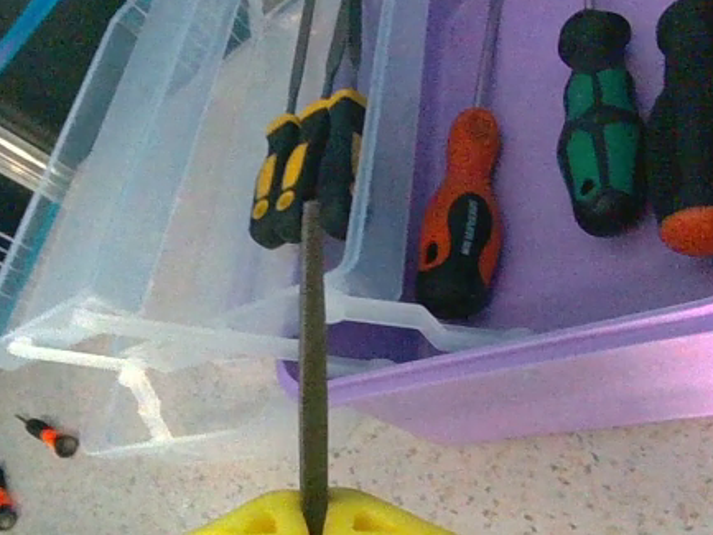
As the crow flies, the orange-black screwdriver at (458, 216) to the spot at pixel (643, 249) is 7 centimetres.
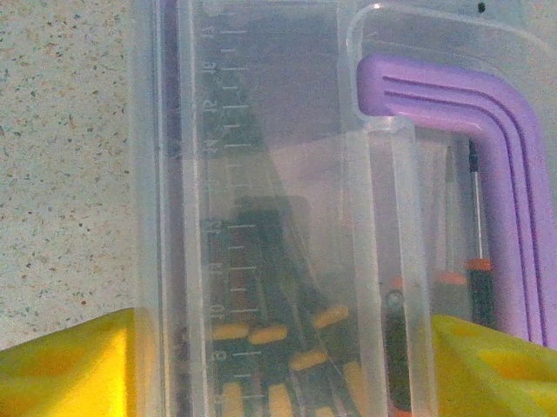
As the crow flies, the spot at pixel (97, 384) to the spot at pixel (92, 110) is 18 centimetres.
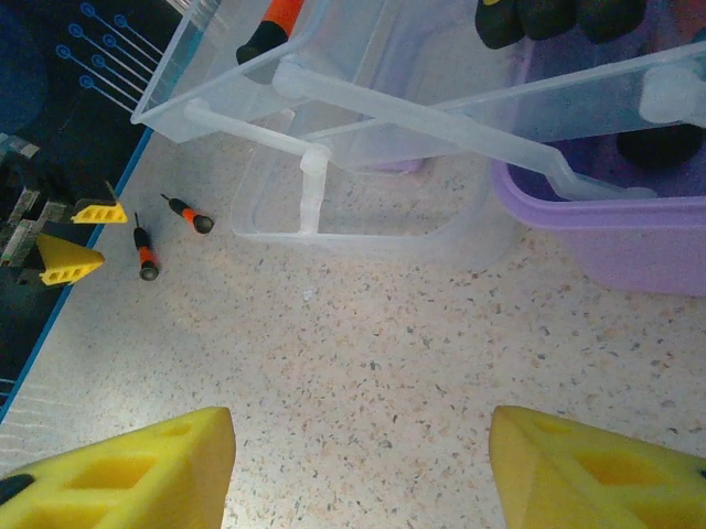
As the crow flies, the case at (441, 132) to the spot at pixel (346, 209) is 17 centimetres.
